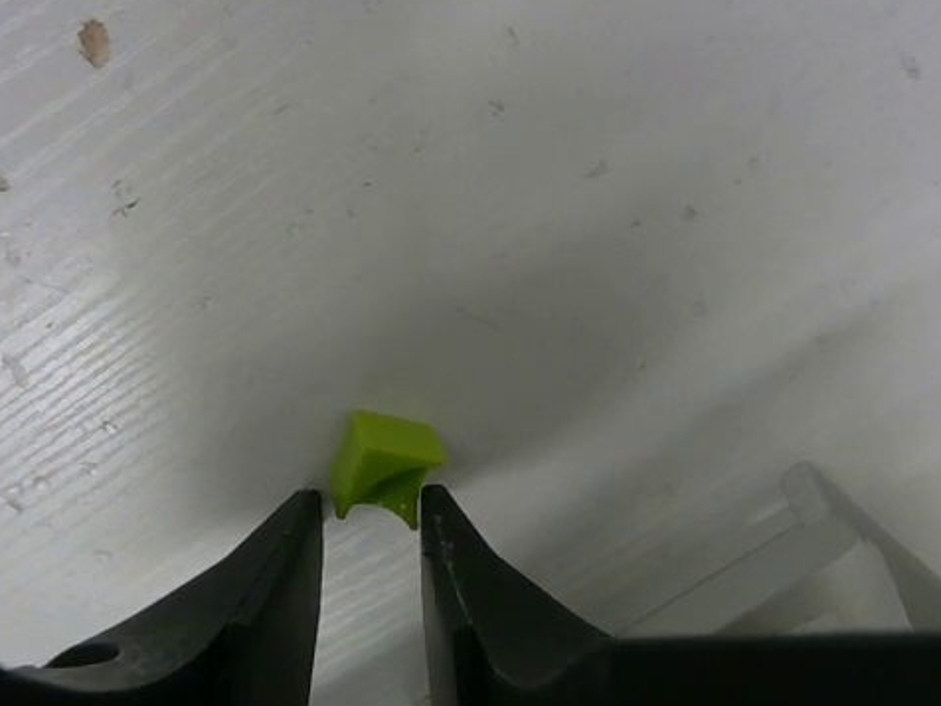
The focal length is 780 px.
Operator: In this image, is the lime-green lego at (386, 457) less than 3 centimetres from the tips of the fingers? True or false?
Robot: true
